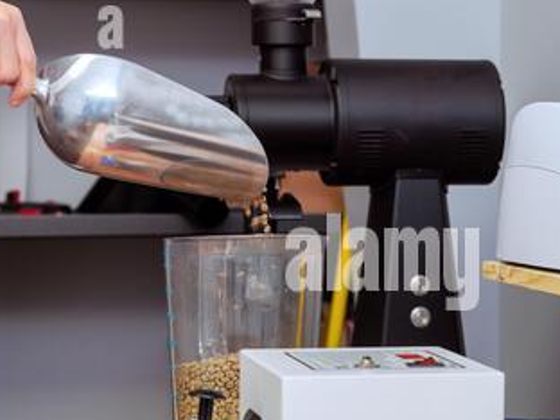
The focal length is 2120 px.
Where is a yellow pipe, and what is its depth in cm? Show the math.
Location: (340, 293)
Edge pixels: (334, 347), (347, 214)
Span in the image = √((347 - 334)² + (347 - 214)²) = 134 px
True span ≈ 17.7 cm
Depth = focal length × true span / span in the image = 2120 × 17.7 / 134 = 280.0 cm
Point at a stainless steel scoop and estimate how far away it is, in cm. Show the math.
Location: (146, 130)
Edge pixels: (36, 87), (266, 175)
Span in the image = √((266 - 36)² + (175 - 87)²) = 246 px
True span ≈ 18.3 cm
Depth = focal length × true span / span in the image = 2120 × 18.3 / 246 = 157.7 cm
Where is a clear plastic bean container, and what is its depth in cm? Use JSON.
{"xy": [236, 309], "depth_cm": 223.3}
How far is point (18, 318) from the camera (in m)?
2.881
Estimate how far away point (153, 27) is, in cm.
288.9
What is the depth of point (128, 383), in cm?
292.8
